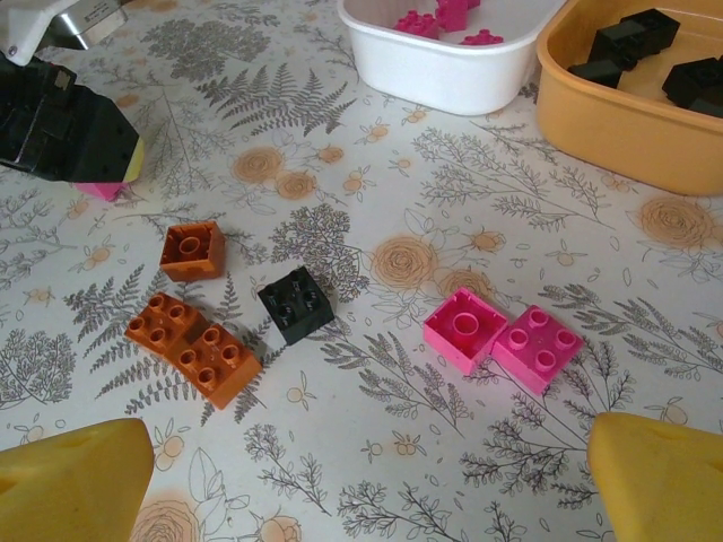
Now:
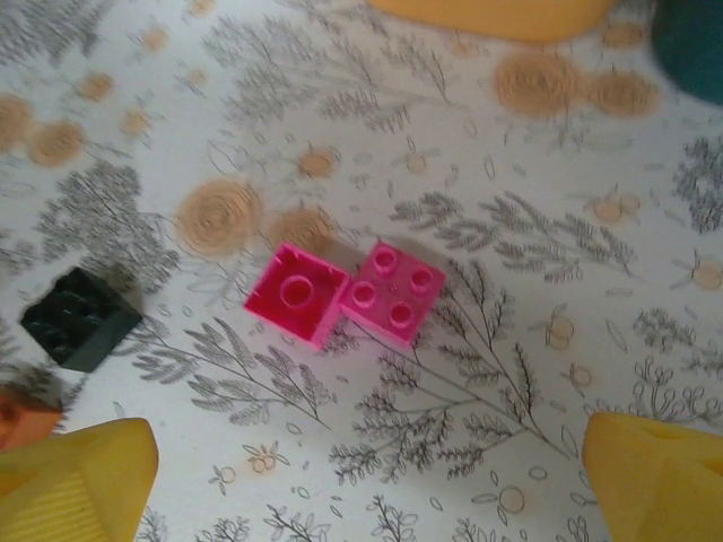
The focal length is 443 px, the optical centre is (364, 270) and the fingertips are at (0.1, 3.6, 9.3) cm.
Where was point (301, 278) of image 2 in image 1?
[470, 315]
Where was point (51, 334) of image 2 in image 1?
[280, 307]
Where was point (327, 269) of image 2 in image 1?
[492, 313]
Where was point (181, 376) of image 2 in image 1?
[354, 366]
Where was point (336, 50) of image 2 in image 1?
[513, 167]
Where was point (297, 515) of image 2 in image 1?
[426, 497]
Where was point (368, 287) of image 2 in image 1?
[523, 333]
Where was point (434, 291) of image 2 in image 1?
[573, 351]
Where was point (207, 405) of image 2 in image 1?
[370, 393]
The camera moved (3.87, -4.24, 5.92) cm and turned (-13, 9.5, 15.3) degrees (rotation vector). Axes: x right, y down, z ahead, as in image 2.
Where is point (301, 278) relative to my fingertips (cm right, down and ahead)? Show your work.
Same point in image 1: (470, 315)
Lens distortion: small
With the camera's turn undone = (470, 315) rotated by (13, -9.5, -15.3) degrees = (390, 196)
Shift in x = 390 - 301 = 89 px
Pixels from centre = 390 - 364 = 26 px
Depth = (focal length · move right - pixels from centre · move ahead) / shift = (443 · 3.87 - 26 · 5.92) / 89 = (1714.41 - 153.92) / 89 = 1560.49 / 89 = 17.5 cm
Right of the camera = (x - centre x) · depth / focal length = (301 - 364) · 17.5 / 443 = -2.5 cm
Down from the camera = (y - centre y) · depth / focal length = (278 - 270) · 17.5 / 443 = 0.3 cm
Offset = (right, down, depth) - fingertips = (-2.5, 0.3, 17.5) - (0.1, 3.6, 9.3) = (-2.6, -3.3, 8.2) cm
Between the fingers? no
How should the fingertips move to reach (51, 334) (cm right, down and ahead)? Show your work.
Same point in image 1: (280, 307)
Lens distortion: small
With the camera's turn undone = (280, 307) rotated by (13, -9.5, -15.3) degrees = (201, 238)
Shift in x = 201 - 51 = 150 px
Pixels from centre = 201 - 364 = -163 px
Depth = (focal length · move right - pixels from centre · move ahead) / shift = (443 · 3.87 - (-163) · 5.92) / 150 = (1714.41 - (-964.96)) / 150 = 2679.37 / 150 = 17.9 cm
Right of the camera ≈ -12.9 cm
Down from the camera ≈ 2.6 cm
Offset = (right, down, depth) - fingertips = (-12.9, 2.6, 17.9) - (0.1, 3.6, 9.3) = (-13.0, -1.0, 8.6) cm
Between the fingers? no
